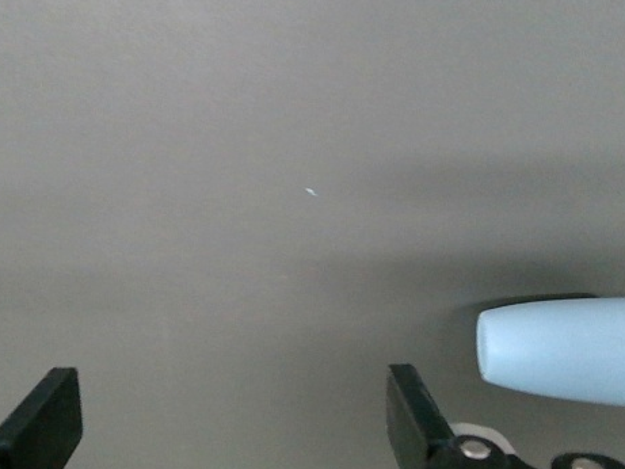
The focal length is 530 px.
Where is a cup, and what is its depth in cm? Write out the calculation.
Position in the image: (576, 350)
Opposite edges: (568, 300), (568, 399)
Size in the image = 399 − 300 = 99 px
Real size ≈ 7.0 cm
Depth = focal length × real size / size in the image = 530 × 7.0 / 99 = 37.5 cm
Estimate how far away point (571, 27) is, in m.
0.36
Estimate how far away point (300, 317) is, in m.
0.45
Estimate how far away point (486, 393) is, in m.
0.45
